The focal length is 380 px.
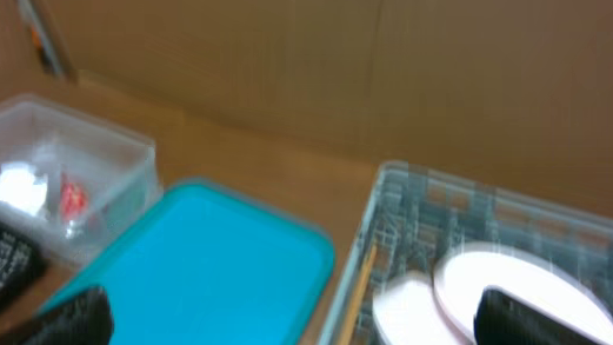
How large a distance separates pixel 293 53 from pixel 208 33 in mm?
178

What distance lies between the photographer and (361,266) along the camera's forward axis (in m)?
0.54

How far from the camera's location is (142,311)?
1.636ft

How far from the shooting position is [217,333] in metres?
0.48

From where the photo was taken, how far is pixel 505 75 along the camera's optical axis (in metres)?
0.56

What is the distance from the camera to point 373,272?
1.803 ft

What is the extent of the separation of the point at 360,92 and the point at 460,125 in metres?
0.17

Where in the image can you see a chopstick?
[355, 297]

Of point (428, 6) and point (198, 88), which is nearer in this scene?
point (428, 6)

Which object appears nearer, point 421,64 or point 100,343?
point 100,343

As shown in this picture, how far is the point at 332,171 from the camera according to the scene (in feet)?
2.38

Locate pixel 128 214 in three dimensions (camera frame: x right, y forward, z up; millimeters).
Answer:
(-273, 576, -65)

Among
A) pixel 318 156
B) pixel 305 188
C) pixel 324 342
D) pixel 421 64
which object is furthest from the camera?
pixel 318 156

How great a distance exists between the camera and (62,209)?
586mm

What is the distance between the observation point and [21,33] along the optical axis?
95.9cm

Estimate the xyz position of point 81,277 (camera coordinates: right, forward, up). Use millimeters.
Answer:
(-312, 518, -146)

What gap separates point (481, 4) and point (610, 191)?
14.12 inches

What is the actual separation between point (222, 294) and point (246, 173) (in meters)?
0.25
